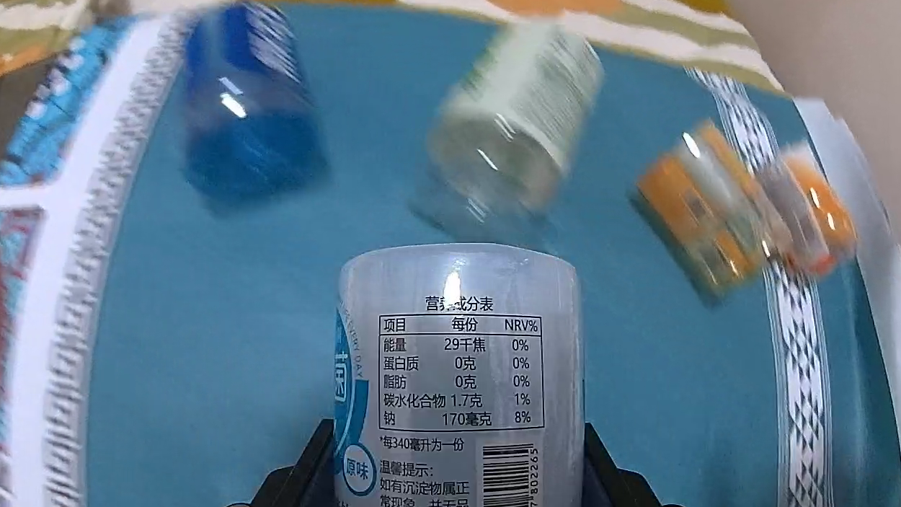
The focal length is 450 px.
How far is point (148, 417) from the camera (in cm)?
16.3
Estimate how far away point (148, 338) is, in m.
0.172
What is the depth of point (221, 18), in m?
0.152
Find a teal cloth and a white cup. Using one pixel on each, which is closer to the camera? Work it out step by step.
Teal cloth: pixel (210, 384), depth ≈ 17.4 cm
White cup: pixel (459, 345), depth ≈ 8.0 cm
Depths: 8.0 < 17.4
Closer to the camera: white cup
